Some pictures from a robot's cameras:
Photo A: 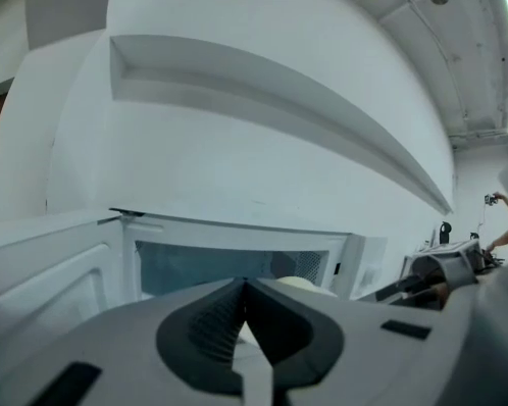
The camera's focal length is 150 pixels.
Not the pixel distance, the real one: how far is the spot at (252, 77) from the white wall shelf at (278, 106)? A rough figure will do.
That's roughly 6 inches.
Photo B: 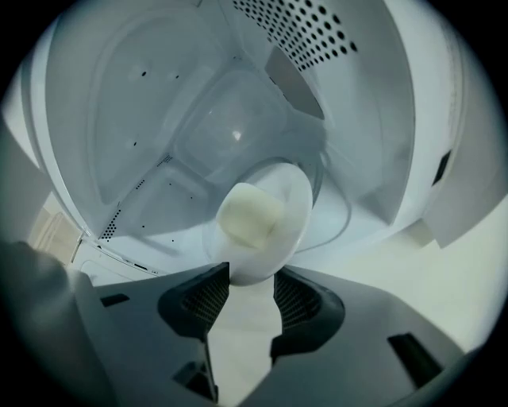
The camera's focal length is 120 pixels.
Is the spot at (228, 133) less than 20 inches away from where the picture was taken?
yep
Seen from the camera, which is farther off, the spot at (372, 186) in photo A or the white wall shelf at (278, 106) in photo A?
The spot at (372, 186) in photo A is the more distant one.
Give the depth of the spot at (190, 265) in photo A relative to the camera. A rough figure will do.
Estimated at 15 inches.
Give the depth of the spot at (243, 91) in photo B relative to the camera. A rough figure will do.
I'd say 7 inches.
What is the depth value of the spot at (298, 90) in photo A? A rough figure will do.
19 inches.
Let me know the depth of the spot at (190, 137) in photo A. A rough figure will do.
Approximately 18 inches.
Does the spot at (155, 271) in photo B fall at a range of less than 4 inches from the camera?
nope
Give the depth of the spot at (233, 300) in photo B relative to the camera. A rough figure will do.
About 7 inches from the camera.
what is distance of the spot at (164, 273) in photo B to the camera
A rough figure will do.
7 inches.
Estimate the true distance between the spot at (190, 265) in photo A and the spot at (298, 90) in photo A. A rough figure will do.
27 inches
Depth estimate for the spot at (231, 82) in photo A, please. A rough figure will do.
Its depth is about 19 inches.
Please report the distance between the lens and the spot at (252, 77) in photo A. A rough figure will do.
Roughly 18 inches.
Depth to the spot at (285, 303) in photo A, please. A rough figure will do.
Depth: 3 inches.
